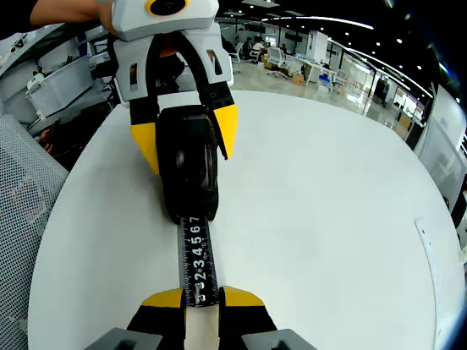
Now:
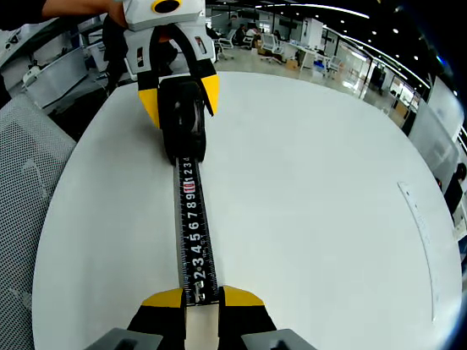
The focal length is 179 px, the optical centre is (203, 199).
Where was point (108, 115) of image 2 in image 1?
[105, 140]
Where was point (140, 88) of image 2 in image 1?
[134, 121]
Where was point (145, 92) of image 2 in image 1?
[139, 127]
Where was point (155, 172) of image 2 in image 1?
[155, 228]
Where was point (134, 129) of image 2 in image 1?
[133, 164]
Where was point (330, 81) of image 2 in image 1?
[335, 95]
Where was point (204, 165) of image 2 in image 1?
[215, 223]
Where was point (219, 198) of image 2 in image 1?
[232, 269]
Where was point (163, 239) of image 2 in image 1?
hidden
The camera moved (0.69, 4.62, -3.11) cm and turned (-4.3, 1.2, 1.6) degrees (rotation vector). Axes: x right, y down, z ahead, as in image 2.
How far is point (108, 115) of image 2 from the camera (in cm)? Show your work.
Same point in image 1: (105, 140)
Lens distortion: too large to triangulate
Depth by eye ≈ 27.9 cm
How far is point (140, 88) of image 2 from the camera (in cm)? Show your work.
Same point in image 1: (134, 121)
Lens distortion: too large to triangulate
Depth by eye ≈ 16.5 cm
